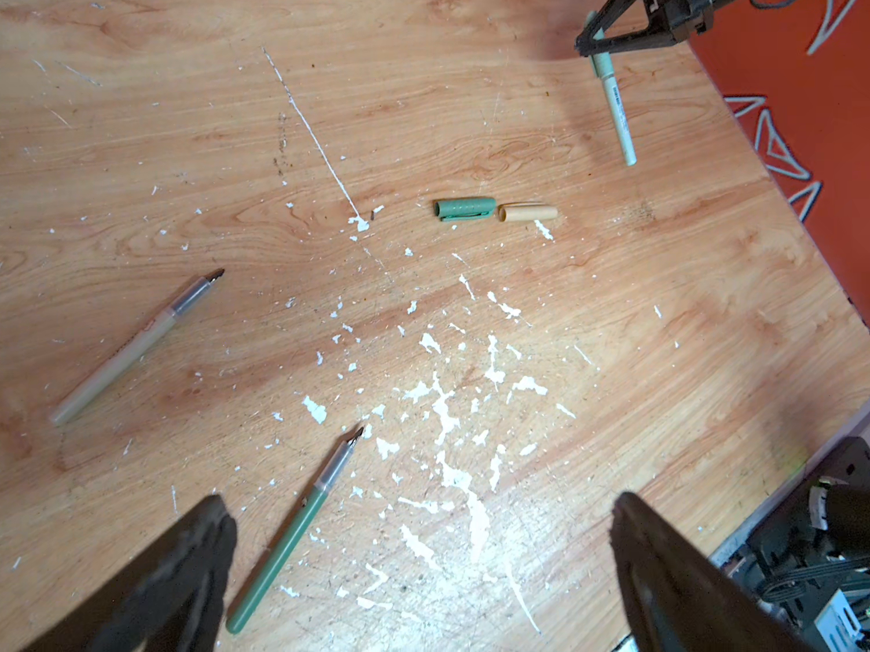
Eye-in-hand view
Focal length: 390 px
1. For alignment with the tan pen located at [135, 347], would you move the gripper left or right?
left
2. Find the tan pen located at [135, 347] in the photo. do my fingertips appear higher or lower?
lower
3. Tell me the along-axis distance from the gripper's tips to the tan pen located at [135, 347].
0.140 meters
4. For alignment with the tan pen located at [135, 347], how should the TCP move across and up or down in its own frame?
0.174 meters left / 0.049 meters down
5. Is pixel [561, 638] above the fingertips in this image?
no
